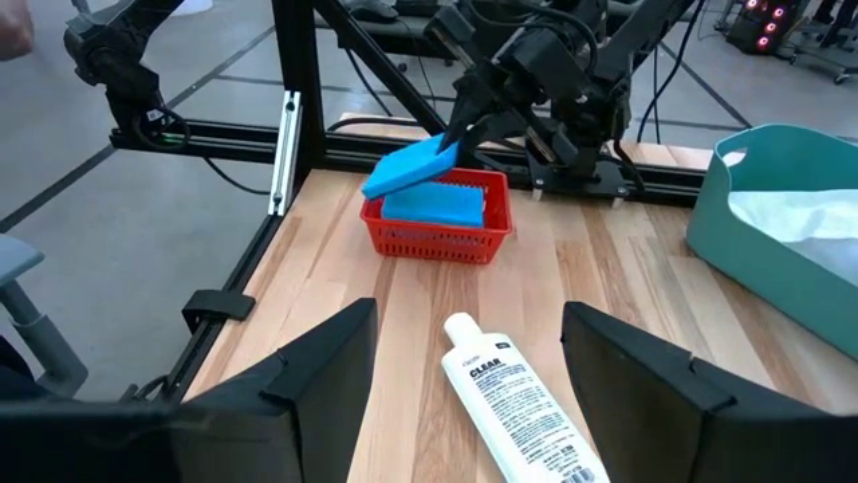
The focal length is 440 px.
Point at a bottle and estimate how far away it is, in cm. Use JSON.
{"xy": [538, 444], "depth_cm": 29.6}
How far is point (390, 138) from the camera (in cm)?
64.3
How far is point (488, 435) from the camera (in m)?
0.310
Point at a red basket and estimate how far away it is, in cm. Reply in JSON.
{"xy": [404, 239], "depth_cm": 45.6}
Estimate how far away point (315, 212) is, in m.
0.531
